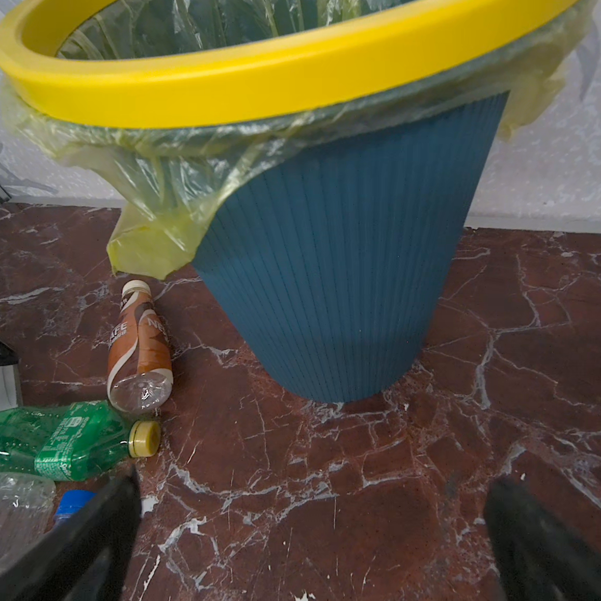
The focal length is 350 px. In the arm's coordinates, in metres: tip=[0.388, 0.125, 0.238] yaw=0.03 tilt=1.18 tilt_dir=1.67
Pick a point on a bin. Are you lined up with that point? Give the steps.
Bin: pixel (341, 279)
Where the gripper would land if it went straight down: (356, 567)
Gap right in the picture: about 0.014 m (measured in the arm's xy plane; from this camera angle, the point appears left of the landing spot)
Gap up in the picture: about 0.104 m
Picture right, in the arm's axes = (cos(yaw), sin(yaw)) = (cos(0.03), sin(0.03)) = (1.000, 0.030)
Picture up, in the arm's axes = (-sin(yaw), cos(yaw)) = (-0.030, 1.000)
Move = gap right * picture right + gap up * picture up = 0.014 * (1.000, 0.030) + 0.104 * (-0.030, 1.000) = (0.011, 0.104) m
Goal = tip + move = (0.388, 0.125) + (0.011, 0.104) = (0.399, 0.229) m
Length of the move = sqrt(0.011^2 + 0.104^2) = 0.105 m
Lined up (within 0.02 m)? 0.105 >= 0.02, so no
